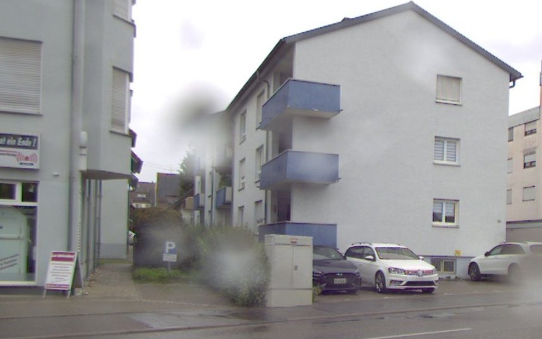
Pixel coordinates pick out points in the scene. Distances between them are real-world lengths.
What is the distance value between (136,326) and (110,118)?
8.62m

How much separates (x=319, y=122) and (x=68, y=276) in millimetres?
13159

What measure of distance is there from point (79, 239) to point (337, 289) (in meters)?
7.76

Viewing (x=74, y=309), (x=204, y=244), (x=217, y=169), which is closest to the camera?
(x=74, y=309)

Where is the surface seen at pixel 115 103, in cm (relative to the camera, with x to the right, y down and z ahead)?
(-424, -168, 1822)

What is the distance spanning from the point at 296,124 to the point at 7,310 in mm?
15190

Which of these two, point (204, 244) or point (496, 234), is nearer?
point (204, 244)

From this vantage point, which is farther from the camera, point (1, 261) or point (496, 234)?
point (496, 234)

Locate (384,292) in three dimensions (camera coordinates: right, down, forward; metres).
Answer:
(3.08, 3.20, 16.39)

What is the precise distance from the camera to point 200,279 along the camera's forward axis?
21238mm

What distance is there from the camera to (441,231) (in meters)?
26.6

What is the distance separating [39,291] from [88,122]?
4.58 metres

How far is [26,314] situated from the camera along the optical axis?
11.8 metres

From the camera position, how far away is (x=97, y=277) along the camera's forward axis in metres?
20.4

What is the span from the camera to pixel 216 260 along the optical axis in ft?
62.3

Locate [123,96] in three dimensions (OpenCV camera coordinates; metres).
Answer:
(-4.06, -1.91, 18.54)

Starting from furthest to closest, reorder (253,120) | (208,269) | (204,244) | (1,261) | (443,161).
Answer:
(253,120) > (443,161) > (204,244) > (208,269) > (1,261)

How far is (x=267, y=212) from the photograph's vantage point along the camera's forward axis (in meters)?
28.9

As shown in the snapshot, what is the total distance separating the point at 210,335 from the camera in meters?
9.83

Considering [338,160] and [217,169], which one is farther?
[217,169]

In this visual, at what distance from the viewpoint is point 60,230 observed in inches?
626

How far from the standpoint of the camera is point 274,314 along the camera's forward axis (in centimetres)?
1385

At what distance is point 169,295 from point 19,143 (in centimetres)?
493
